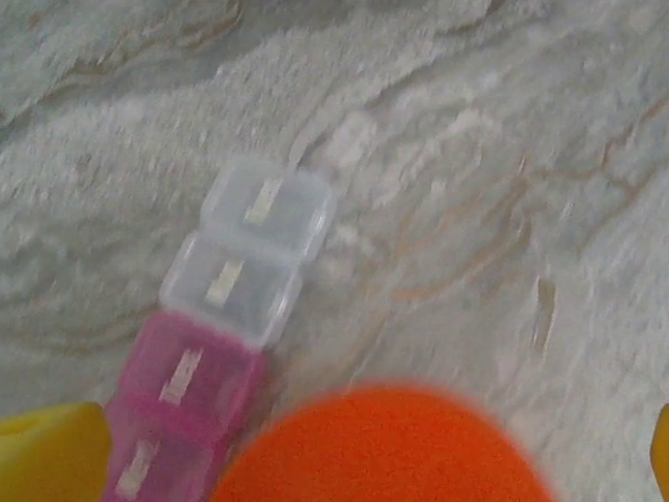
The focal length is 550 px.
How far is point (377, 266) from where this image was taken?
190mm

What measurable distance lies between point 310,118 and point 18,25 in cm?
14.9

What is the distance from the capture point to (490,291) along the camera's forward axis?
0.180 meters

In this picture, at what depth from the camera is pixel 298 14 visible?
0.224 meters

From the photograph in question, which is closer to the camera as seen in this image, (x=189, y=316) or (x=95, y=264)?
(x=189, y=316)

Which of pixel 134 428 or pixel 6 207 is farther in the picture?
pixel 6 207

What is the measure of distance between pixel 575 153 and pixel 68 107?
0.203 meters

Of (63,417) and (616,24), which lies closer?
(63,417)

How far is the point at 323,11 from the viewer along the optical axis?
0.727 ft

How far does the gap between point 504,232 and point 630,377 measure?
60 millimetres

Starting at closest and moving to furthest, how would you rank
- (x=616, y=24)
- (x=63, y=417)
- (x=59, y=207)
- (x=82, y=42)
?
(x=63, y=417) < (x=616, y=24) < (x=59, y=207) < (x=82, y=42)

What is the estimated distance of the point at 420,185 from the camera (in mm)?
194

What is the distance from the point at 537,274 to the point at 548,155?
0.044 meters

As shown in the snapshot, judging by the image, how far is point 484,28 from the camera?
0.674ft

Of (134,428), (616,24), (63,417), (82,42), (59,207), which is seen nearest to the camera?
(63,417)

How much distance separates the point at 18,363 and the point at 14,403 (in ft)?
0.046

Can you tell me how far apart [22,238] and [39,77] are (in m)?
0.073

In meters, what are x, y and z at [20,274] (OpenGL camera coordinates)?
(-0.120, -0.009, -0.216)

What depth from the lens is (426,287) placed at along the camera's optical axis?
184 millimetres

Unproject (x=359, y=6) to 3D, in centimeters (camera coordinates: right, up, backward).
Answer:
(1.0, 10.0, -21.9)

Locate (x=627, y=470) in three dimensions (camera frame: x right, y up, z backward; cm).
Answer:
(8.7, -6.5, -15.8)

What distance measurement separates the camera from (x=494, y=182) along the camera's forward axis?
189 mm

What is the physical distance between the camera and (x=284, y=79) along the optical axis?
0.217m
